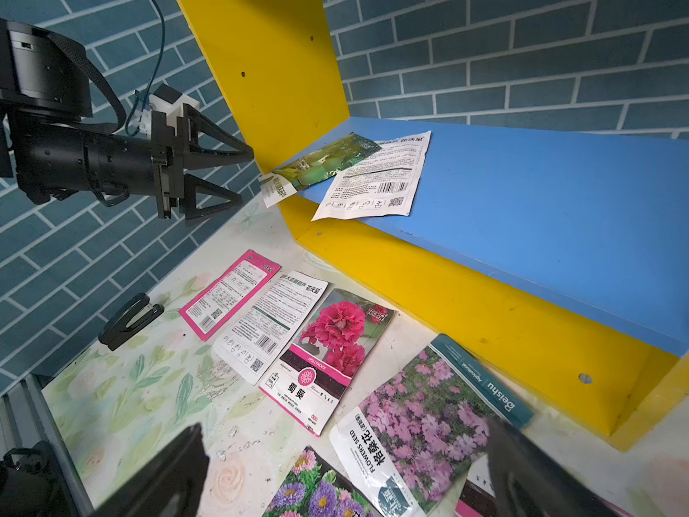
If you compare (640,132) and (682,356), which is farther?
(640,132)

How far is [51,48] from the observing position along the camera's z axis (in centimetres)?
25.0

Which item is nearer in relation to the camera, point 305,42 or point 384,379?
point 384,379

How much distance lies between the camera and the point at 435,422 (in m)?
0.29

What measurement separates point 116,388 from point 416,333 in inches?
18.65

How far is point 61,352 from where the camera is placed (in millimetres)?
571

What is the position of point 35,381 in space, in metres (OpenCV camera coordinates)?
(-0.579, 0.213, 0.522)

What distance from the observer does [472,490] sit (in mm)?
249

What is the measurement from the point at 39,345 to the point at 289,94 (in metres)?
0.65

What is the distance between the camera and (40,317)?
1.767 feet

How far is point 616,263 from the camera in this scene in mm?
204

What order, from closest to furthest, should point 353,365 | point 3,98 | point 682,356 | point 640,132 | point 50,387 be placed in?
point 682,356, point 3,98, point 353,365, point 640,132, point 50,387

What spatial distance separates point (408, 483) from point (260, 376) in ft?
0.72

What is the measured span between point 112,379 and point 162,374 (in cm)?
10.6

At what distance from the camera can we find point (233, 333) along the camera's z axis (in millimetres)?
452

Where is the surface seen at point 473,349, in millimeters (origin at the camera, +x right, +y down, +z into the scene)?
(145, 96, 328)

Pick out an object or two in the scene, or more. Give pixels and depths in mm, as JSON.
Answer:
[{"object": "green gourd seed bag", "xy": [323, 163], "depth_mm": 437}]

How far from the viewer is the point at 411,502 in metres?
0.25
